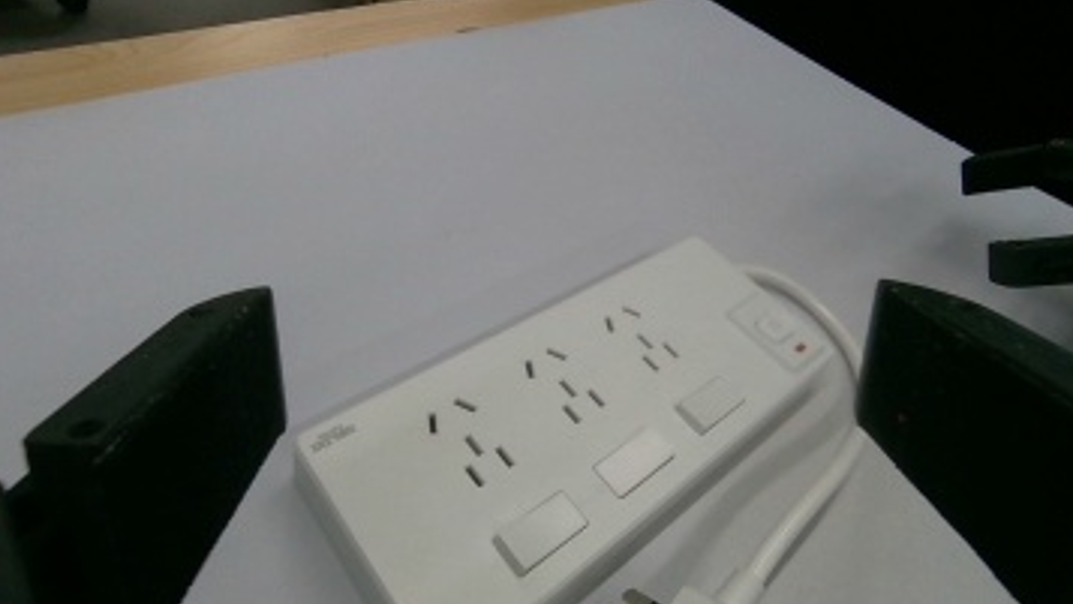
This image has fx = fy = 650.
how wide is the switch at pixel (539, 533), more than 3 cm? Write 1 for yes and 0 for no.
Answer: 0
